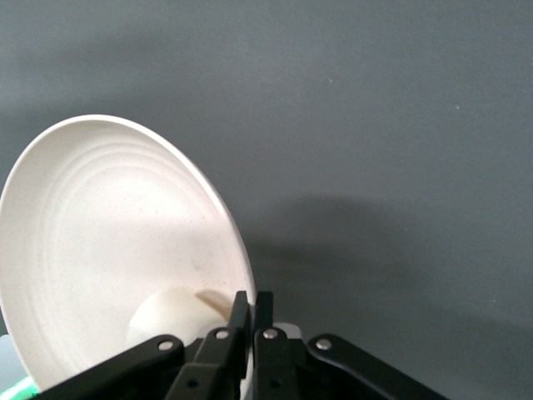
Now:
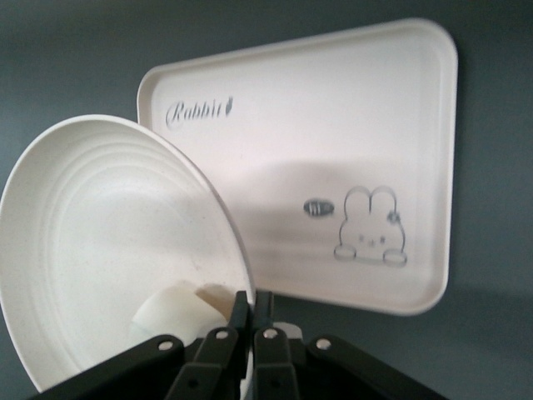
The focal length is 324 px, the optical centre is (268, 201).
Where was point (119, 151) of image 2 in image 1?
moved
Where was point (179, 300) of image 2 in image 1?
moved
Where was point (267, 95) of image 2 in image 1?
out of view
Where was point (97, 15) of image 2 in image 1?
out of view
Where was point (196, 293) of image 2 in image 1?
moved
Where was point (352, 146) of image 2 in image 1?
out of view
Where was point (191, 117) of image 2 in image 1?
out of view
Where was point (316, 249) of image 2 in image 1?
out of view
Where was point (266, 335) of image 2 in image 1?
on the gripper
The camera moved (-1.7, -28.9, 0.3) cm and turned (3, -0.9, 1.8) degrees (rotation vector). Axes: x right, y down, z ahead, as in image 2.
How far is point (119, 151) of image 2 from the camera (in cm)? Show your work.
In image 1: it moved, so can't triangulate
Depth by eye ≈ 17.3 cm
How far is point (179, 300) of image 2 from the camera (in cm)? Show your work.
In image 1: it moved, so can't triangulate
Depth by eye ≈ 17.1 cm
